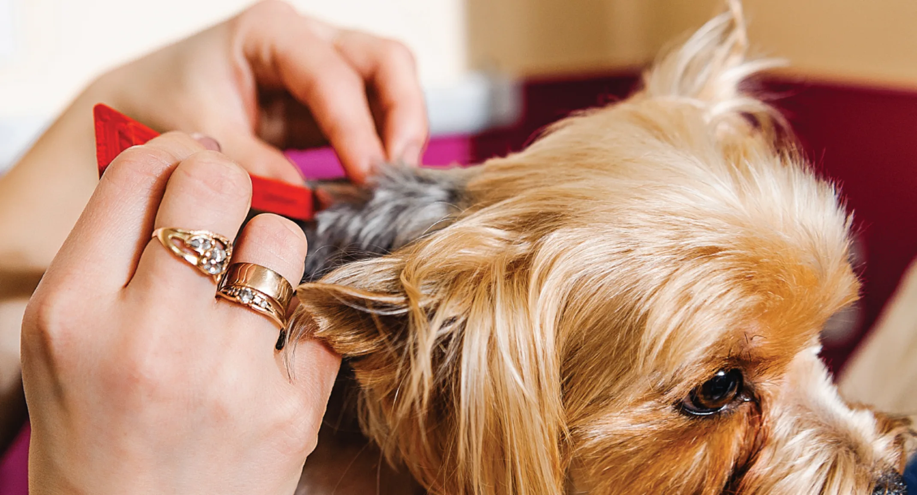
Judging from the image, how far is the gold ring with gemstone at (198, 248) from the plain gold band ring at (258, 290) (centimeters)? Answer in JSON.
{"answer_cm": 1.9}

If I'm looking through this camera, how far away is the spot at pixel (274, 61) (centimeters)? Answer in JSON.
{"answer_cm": 37.3}

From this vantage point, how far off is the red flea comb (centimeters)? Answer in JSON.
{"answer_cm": 27.0}

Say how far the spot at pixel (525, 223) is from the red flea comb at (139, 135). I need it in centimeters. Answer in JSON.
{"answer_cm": 12.0}

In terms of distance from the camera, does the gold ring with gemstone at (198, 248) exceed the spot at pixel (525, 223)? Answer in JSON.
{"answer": false}

